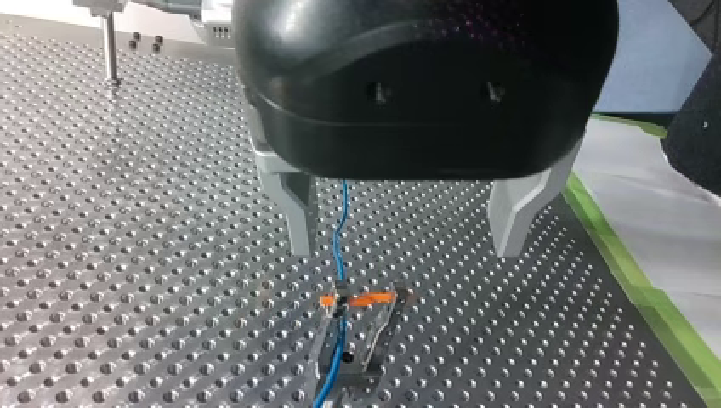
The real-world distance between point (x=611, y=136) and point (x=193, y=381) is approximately 76.1cm.
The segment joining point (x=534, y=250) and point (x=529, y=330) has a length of 11.8cm.
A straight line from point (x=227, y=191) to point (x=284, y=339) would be 18.4cm long.
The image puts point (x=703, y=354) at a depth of 47.0cm.
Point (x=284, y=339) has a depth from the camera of 37.8cm.
